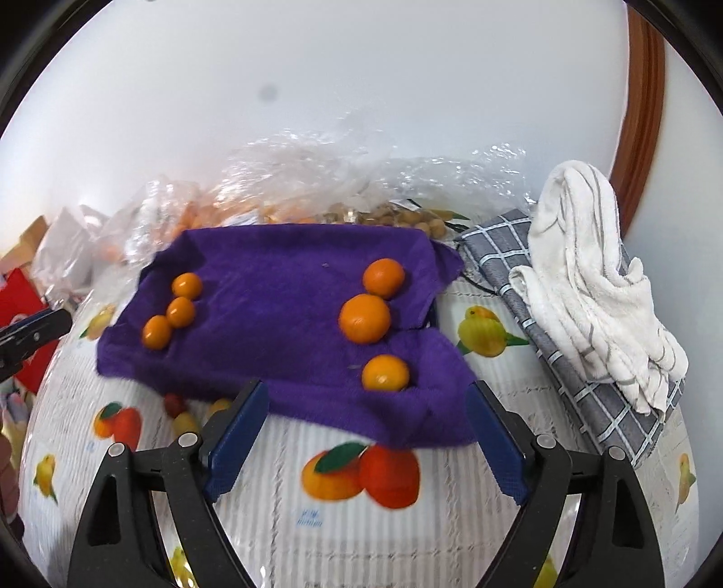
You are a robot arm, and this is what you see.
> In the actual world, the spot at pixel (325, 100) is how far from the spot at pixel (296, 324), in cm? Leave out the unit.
30.7
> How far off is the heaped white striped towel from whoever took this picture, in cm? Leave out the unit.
19.2
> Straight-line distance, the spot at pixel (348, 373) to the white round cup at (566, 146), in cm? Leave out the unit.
not in this picture
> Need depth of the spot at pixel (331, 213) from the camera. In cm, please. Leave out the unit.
32.9
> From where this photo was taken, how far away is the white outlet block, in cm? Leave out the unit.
not in view
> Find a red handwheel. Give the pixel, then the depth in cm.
can't see any red handwheel
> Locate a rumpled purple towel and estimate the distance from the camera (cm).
(280, 289), 28.8cm
